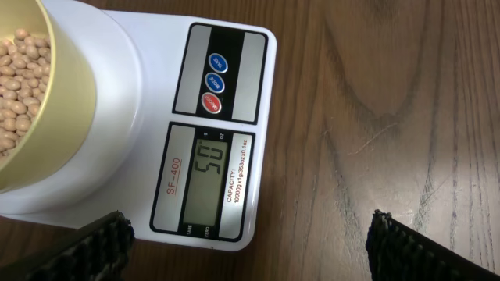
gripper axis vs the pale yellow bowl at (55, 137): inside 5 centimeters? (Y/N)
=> N.
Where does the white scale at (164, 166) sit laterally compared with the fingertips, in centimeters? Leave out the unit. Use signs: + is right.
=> -5.4
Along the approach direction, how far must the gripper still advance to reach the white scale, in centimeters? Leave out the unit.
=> 6.4
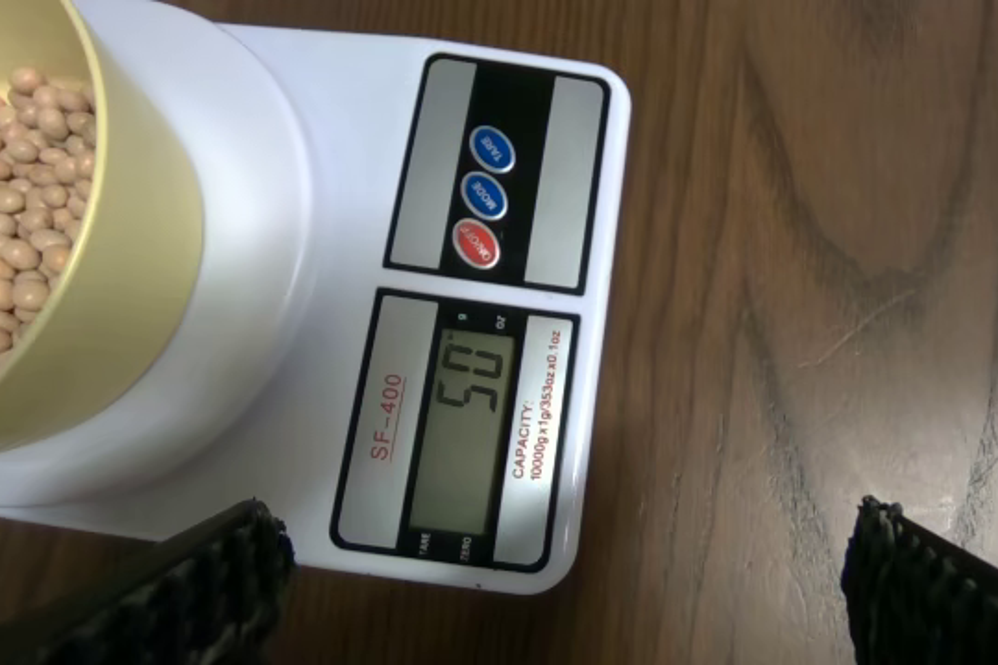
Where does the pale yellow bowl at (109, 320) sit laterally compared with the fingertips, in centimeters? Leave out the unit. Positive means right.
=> -8.9
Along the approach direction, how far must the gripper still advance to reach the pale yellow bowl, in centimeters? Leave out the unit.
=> 3.4
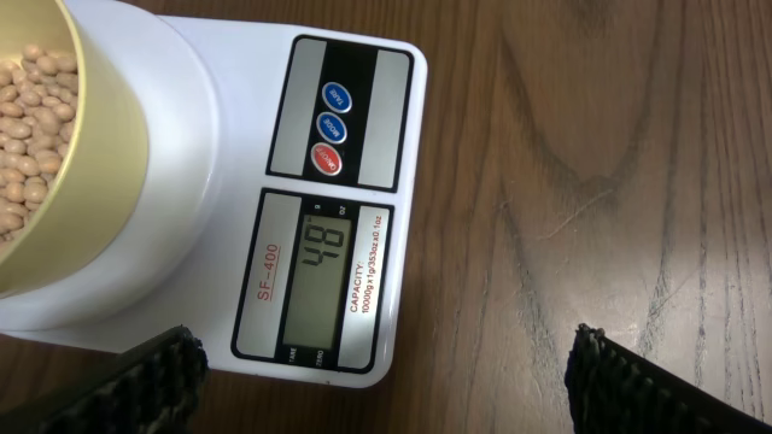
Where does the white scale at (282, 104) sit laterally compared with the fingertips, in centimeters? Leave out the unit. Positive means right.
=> -4.6
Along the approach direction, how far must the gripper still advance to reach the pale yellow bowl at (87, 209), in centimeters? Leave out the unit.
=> 3.4
